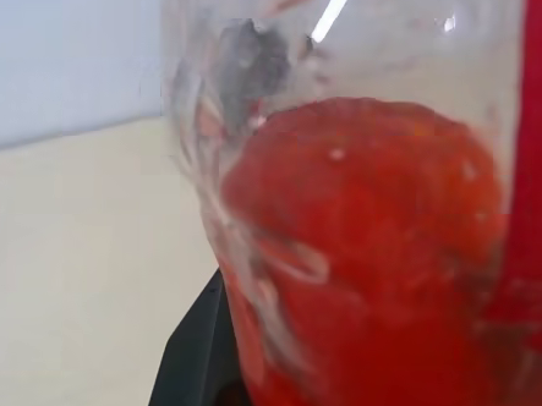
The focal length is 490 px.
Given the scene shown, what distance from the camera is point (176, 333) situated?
81 millimetres

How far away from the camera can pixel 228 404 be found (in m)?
0.063

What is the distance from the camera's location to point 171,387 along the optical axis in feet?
0.212

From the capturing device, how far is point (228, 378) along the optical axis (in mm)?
64
